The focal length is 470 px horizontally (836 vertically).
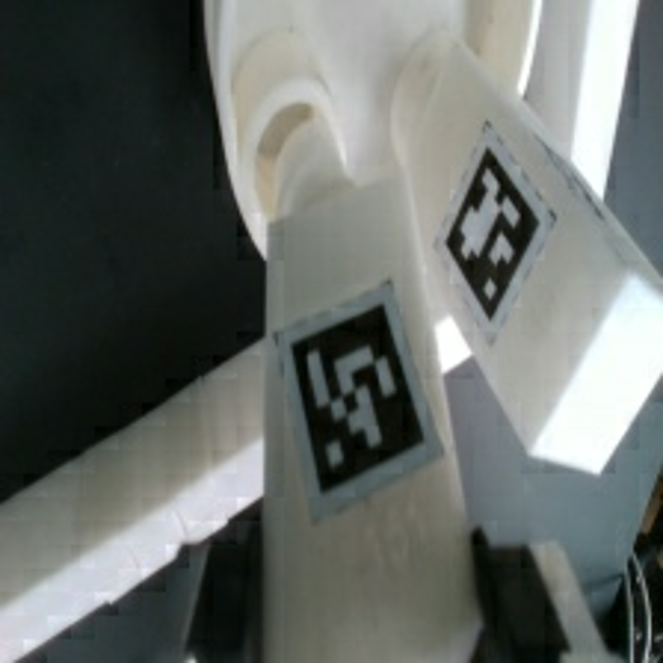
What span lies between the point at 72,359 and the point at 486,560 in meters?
0.167

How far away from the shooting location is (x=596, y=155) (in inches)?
7.23

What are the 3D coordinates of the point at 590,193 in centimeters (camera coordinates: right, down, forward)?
(6.8, -2.0, 12.5)

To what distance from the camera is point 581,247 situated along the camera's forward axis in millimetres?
118

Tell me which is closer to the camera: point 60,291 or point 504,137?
point 504,137

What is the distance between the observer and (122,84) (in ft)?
0.491

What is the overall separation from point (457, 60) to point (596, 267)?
0.180 ft

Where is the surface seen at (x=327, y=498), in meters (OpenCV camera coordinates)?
(-0.002, 0.016, 0.078)

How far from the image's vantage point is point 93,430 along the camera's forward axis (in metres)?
0.200

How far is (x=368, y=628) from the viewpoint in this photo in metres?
0.073

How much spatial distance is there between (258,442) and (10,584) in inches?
4.00

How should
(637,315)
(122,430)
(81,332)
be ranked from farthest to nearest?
1. (122,430)
2. (81,332)
3. (637,315)

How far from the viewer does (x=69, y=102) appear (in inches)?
5.77

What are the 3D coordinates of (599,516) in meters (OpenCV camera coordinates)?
(0.237, 0.096, 0.423)

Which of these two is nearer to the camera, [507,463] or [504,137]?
[504,137]

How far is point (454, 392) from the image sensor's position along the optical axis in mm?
274

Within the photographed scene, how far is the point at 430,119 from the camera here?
150 mm

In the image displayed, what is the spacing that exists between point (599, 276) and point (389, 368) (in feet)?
0.209

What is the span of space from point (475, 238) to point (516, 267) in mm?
13

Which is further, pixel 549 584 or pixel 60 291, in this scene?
pixel 60 291

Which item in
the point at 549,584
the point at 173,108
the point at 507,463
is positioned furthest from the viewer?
the point at 507,463

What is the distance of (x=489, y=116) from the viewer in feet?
0.448
